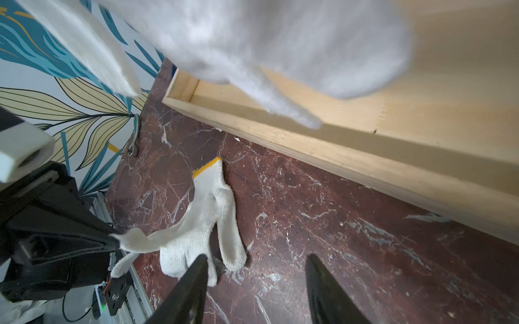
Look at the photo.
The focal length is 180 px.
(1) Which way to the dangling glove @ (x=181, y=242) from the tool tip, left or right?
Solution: left
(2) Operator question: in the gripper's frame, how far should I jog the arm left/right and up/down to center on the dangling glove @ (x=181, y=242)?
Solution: 9.4 cm left, 10.0 cm down
